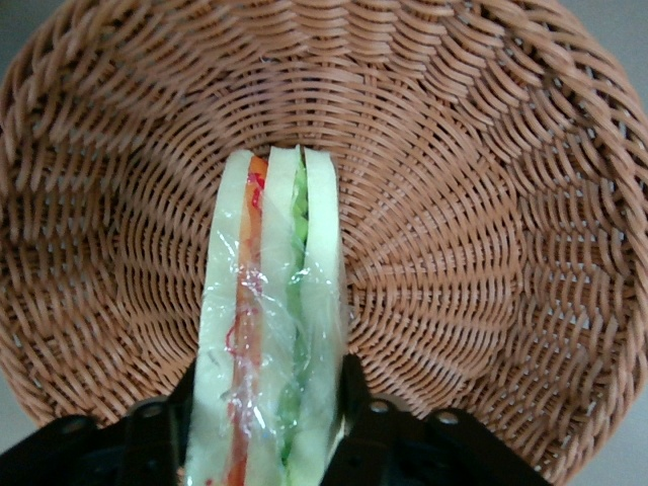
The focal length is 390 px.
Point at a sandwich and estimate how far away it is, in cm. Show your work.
Position in the image: (268, 345)
Edge pixels: (201, 311), (345, 326)
Span in the image = √((345 − 201)² + (326 − 311)²) = 145 px
Physical span ≈ 5.2 cm
Depth = focal length × physical span / span in the image = 390 × 5.2 / 145 = 14.0 cm
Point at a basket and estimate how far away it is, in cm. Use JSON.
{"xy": [486, 201], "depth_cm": 18.6}
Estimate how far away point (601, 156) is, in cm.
14.5
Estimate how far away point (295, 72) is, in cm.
17.5
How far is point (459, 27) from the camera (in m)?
0.143
